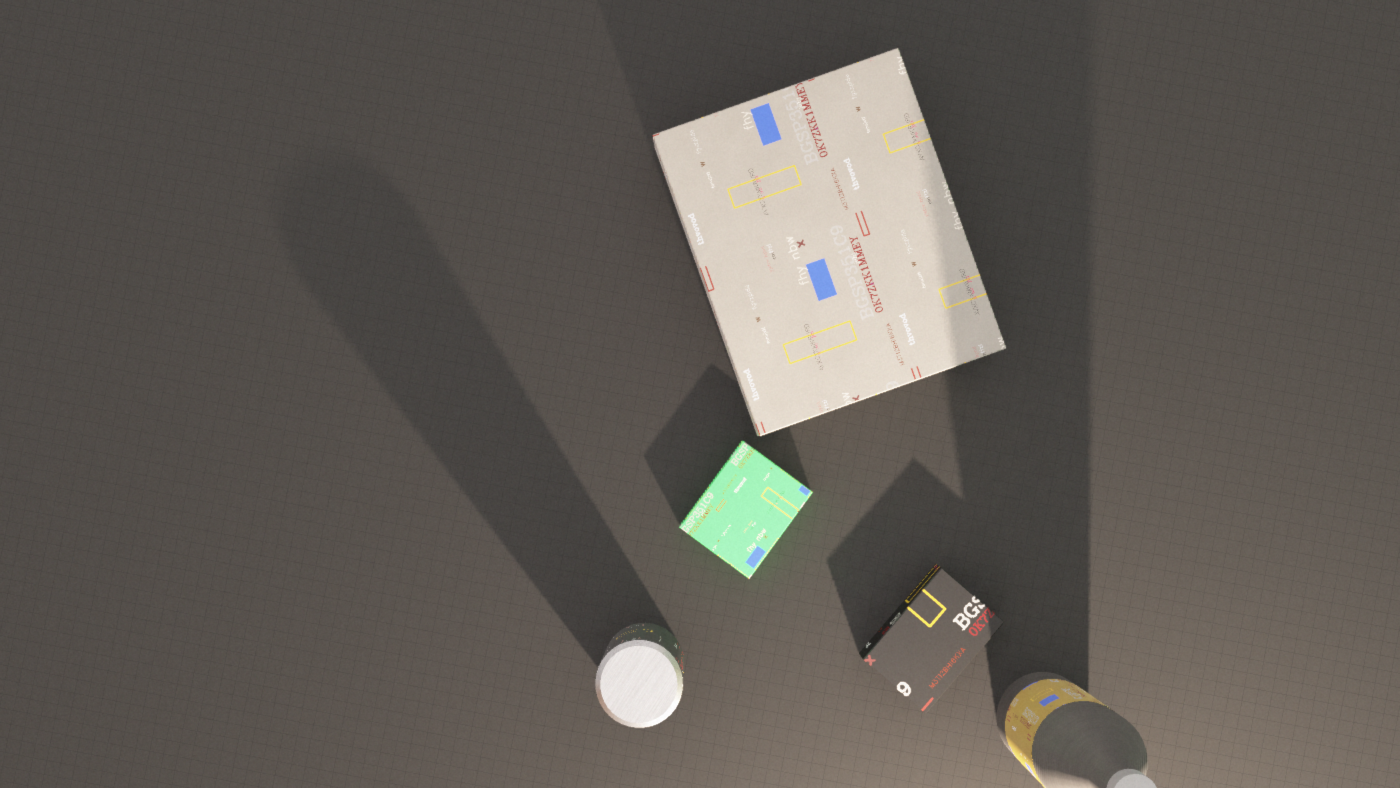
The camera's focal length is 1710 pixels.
**Guess how far pixel (809, 157) is from the lens. (in m) Tell me briefly.**
The depth of pixel (809, 157) is 1.35 metres.

**How far is the box at pixel (745, 509) located from the can at pixel (641, 675) in m? Tell me briefly.**
Between the box at pixel (745, 509) and the can at pixel (641, 675), the distance is 0.17 metres.

**Tell me how far it is between pixel (1042, 687) and pixel (1115, 513). (in m) Tell me briefly.**
distance from pixel (1042, 687) to pixel (1115, 513) is roughly 0.17 metres

